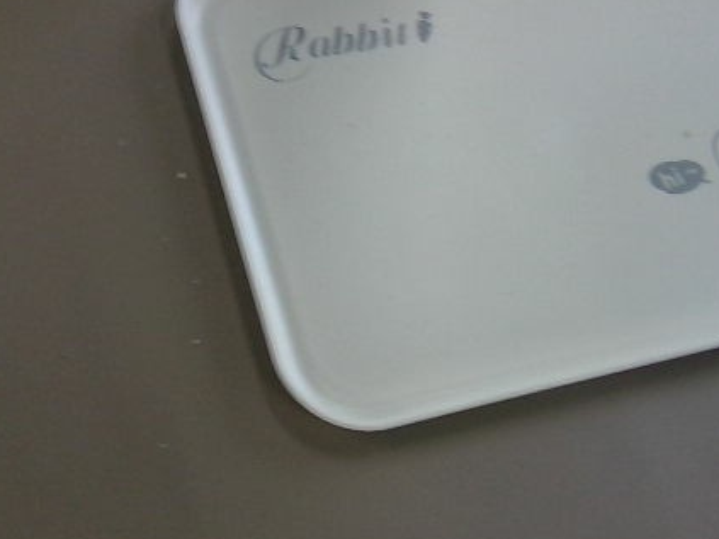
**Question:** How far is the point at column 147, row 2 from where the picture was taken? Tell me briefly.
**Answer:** That's 35.9 centimeters.

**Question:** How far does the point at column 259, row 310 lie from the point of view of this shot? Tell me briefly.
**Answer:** It's about 30.3 centimeters away.

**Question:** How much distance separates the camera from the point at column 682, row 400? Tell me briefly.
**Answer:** 32.8 centimeters.

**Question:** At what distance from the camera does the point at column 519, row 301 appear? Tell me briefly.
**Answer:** That's 33.2 centimeters.

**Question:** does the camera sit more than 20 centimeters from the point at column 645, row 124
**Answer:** yes

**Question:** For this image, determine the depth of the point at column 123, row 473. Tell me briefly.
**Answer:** Estimated at 28.4 centimeters.

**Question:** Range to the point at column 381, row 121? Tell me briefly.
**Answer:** Looks like 35.4 centimeters.

